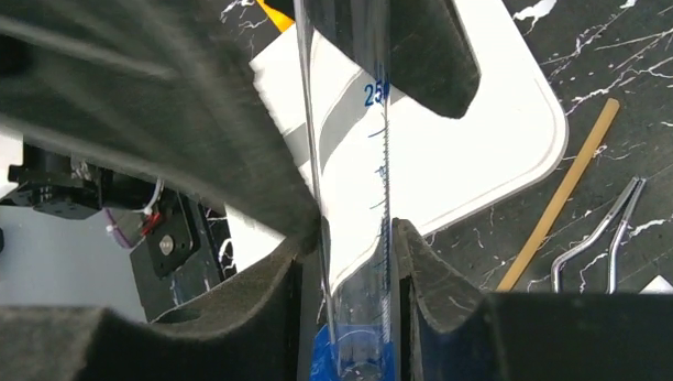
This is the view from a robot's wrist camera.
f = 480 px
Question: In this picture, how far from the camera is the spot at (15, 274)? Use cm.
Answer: 74.5 centimeters.

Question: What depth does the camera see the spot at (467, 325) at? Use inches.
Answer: 1.6 inches.

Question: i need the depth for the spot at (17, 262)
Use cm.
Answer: 75.1 centimeters.

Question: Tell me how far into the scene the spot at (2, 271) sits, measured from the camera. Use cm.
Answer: 77.6 centimeters.

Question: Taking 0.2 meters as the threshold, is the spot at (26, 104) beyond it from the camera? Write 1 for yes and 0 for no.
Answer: 0

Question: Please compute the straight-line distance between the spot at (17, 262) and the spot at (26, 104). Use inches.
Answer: 30.8 inches.

